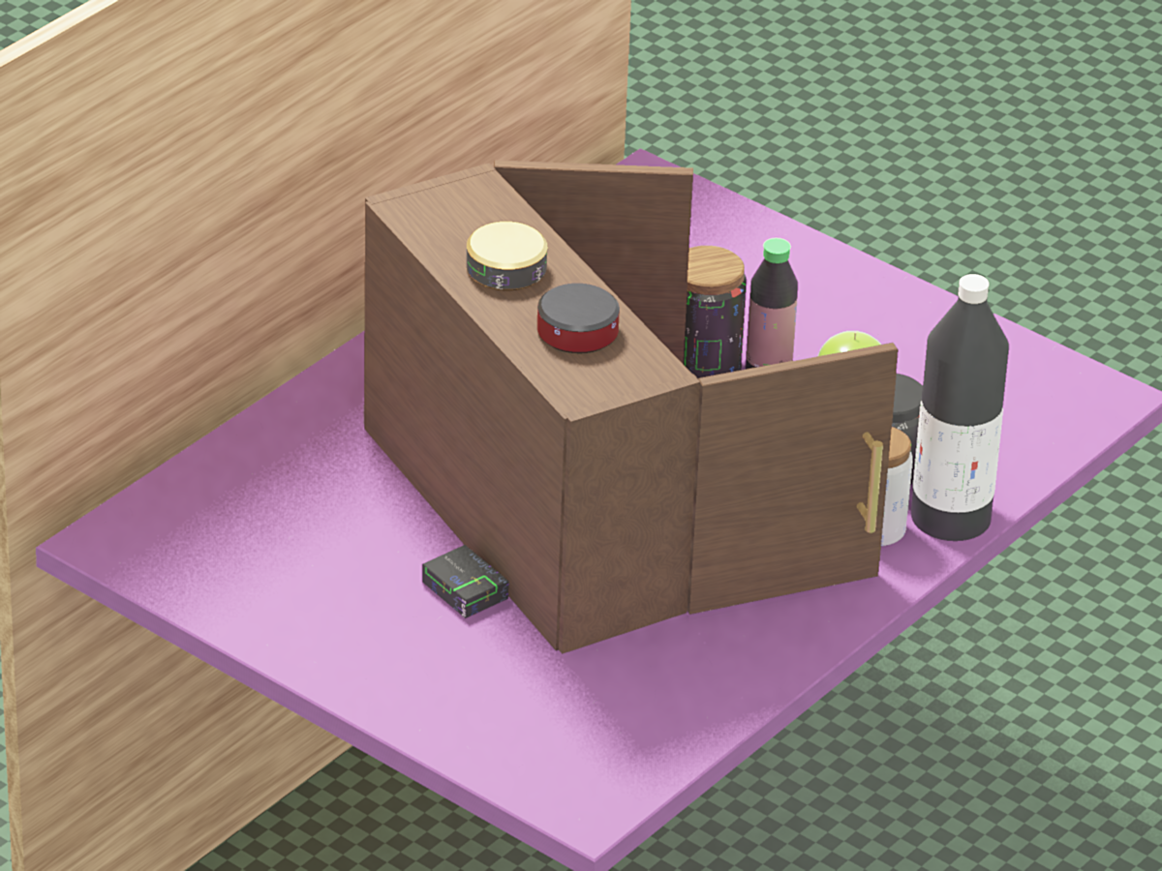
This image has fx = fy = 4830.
The spot at pixel (630, 139) or the spot at pixel (600, 501), which one's closer? spot at pixel (600, 501)
Tell me the distance between the bottle at (961, 418) and the can at (578, 317). (in m) Round it. 0.5
Range to the jar at (715, 312) (m)? Round it. 5.4
